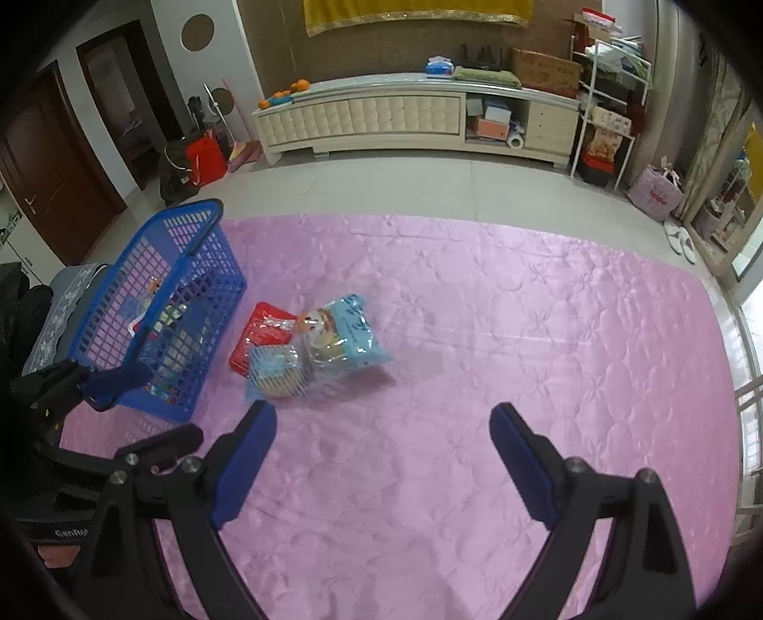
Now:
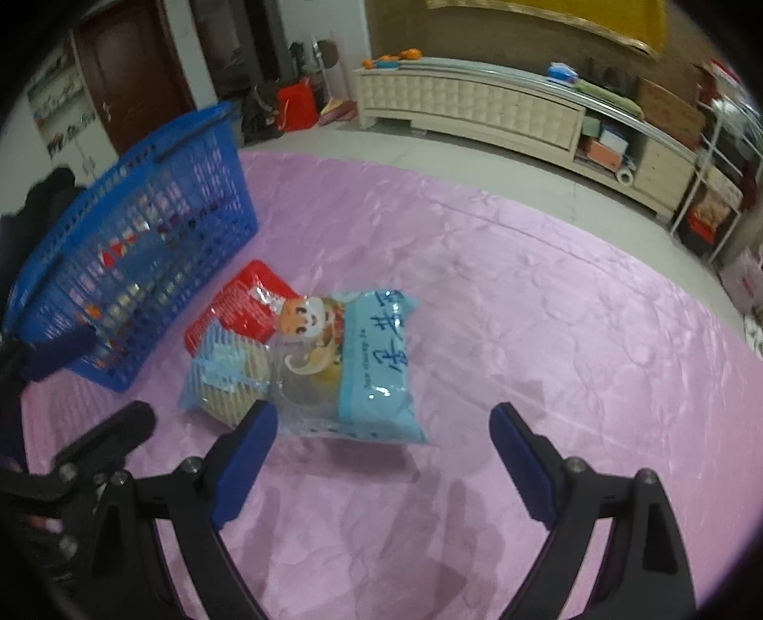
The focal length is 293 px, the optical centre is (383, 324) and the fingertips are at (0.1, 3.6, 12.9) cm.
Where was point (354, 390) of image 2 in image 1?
[350, 345]
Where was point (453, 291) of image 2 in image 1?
[383, 285]
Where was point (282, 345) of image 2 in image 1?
[305, 337]
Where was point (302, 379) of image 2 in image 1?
[322, 349]
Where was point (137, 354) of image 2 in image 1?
[189, 391]
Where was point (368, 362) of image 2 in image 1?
[351, 330]
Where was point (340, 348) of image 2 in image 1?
[335, 329]
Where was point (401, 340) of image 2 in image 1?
[364, 317]
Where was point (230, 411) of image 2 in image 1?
[285, 385]
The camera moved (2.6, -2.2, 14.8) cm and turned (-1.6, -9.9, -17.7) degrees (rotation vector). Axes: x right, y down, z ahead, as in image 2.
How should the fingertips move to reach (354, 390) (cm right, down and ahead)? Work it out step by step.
In image 1: (350, 345)
Lens distortion: small
With the camera's turn undone = (350, 345) rotated by (1.6, 9.9, 17.7) degrees = (396, 334)
Disparity in y = 334 - 390 = -56 px
Pixels from centre = 334 - 324 = 10 px
Depth = (focal length * move down - pixels from centre * move ahead) / disparity = (293 * (-2.2) - 10 * 14.8) / (-56) = (-644.6 - 148) / (-56) = -792.6 / (-56) = 14.2 cm
Right of the camera = (x - centre x) * depth / focal length = (354 - 383) * 14.2 / 293 = -1.4 cm
Down from the camera = (y - centre y) * depth / focal length = (390 - 324) * 14.2 / 293 = 3.2 cm
Offset = (right, down, depth) - fingertips = (-1.4, 3.2, 14.2) - (0.1, 3.6, 12.9) = (-1.5, -0.4, 1.3) cm
Is that point where the fingertips would close? maybe
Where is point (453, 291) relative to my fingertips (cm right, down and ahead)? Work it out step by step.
In image 1: (383, 285)
Lens distortion: small
With the camera's turn undone = (383, 285) rotated by (1.6, 9.9, 17.7) degrees = (447, 286)
Disparity in x = 447 - 453 = -6 px, too small to triangulate
Depth by eye: about 20.6 cm
Right of the camera: about 5.1 cm
Down from the camera: about -2.4 cm
Offset = (right, down, depth) - fingertips = (5.1, -2.4, 20.6) - (0.1, 3.6, 12.9) = (5.0, -6.0, 7.7) cm
Is that point where the fingertips would close? no
